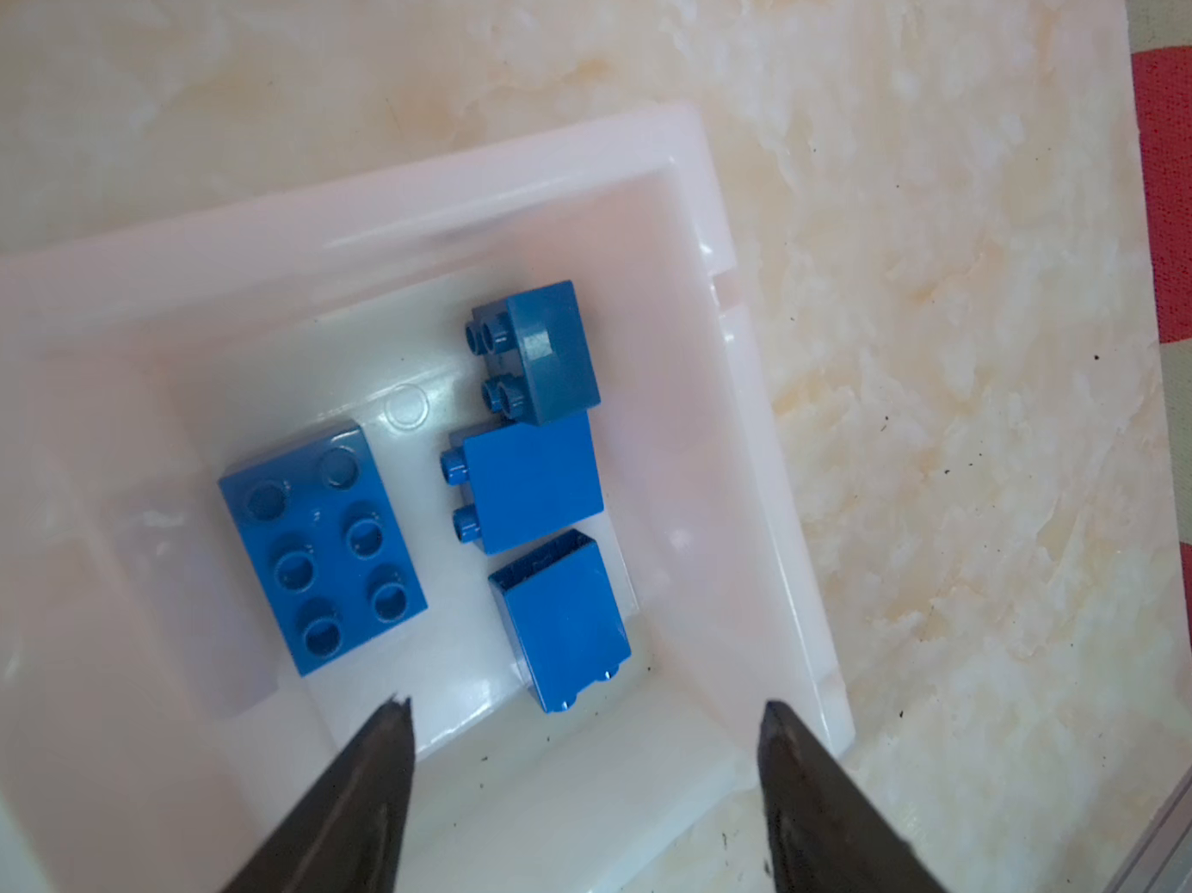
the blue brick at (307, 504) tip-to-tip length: 5cm
